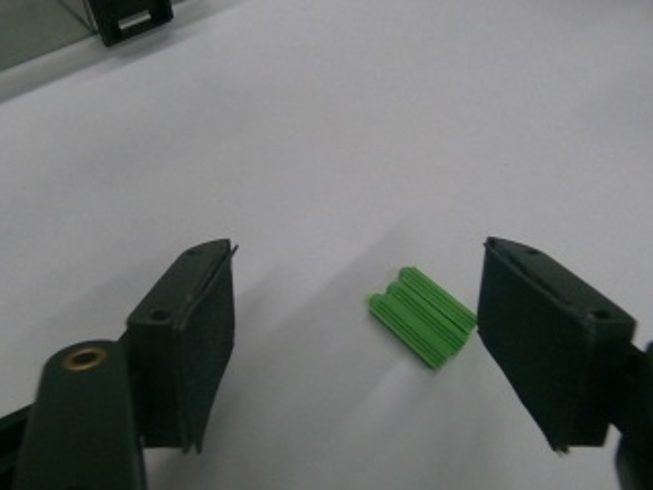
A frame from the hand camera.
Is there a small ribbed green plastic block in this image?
Yes.
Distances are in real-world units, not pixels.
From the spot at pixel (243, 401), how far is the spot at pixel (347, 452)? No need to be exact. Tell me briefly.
roughly 28 millimeters
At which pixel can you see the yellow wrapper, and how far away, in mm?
This image doesn't seem to have a yellow wrapper in it.
